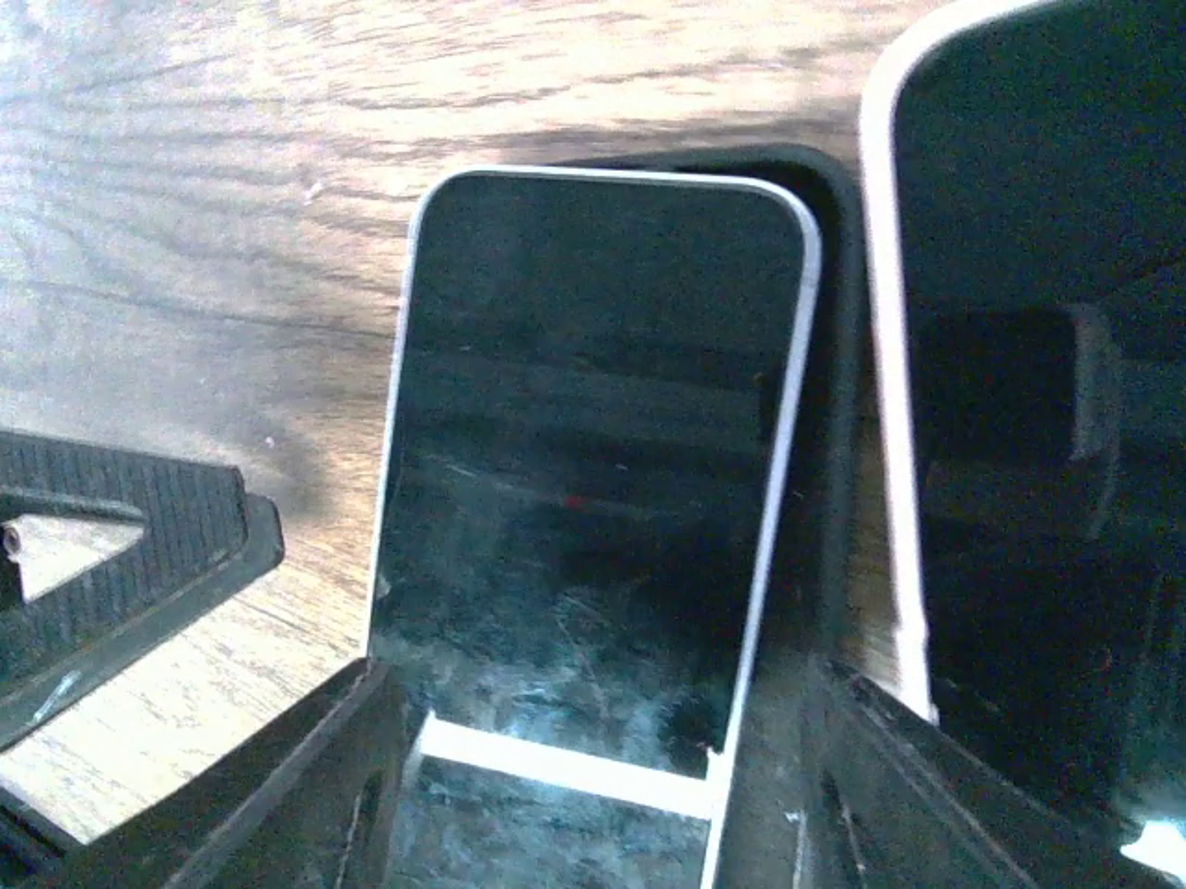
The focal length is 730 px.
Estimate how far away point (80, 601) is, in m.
0.113
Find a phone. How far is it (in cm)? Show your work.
Pixel: (590, 426)
Opposite edges: (380, 503), (769, 552)
Span in the image = sqrt((769 - 380)^2 + (552 - 503)^2) = 392 px
True span: about 7.0 cm
Distance = focal length * true span / span in the image = 730 * 7.0 / 392 = 13.0 cm
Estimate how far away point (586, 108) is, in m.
0.136
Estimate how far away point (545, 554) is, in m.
0.127
